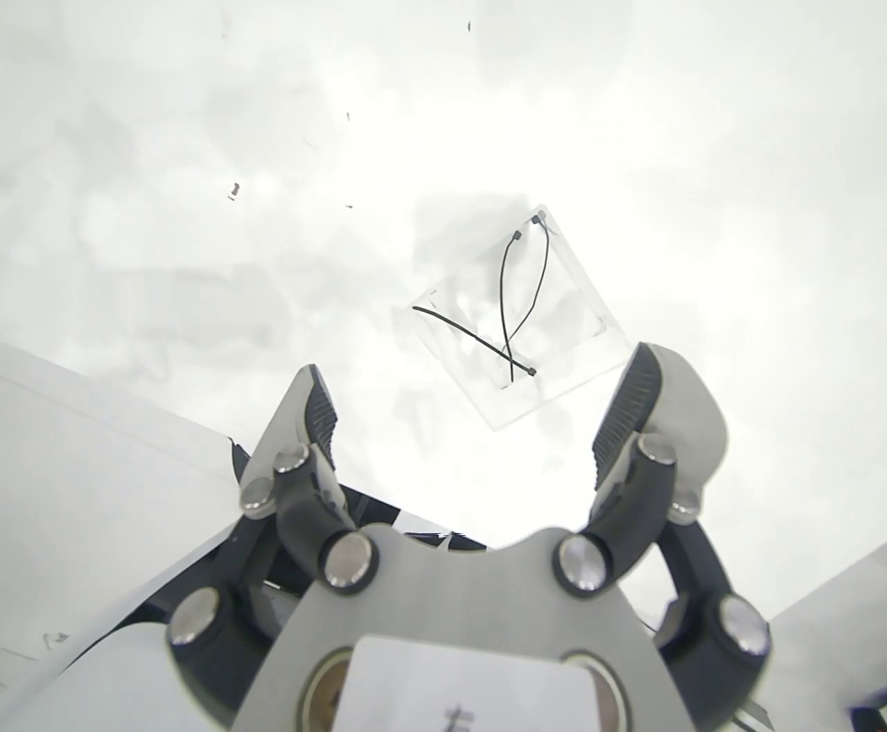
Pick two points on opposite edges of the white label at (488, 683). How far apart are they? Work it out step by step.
Physical size ≈ 3.7 cm
Opposite edges: (345, 683), (593, 683)
Size in the image = 593 - 345 = 248 px
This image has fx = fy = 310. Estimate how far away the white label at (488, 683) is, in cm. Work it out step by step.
Depth = focal length × physical size / size in the image = 310 × 3.7 / 248 = 4.6 cm
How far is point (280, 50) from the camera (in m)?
0.167
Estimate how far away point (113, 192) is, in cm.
21.1
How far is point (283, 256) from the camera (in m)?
0.212
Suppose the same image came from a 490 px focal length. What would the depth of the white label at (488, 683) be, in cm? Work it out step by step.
Depth = focal length × physical size / size in the image = 490 × 3.7 / 248 = 7.3 cm
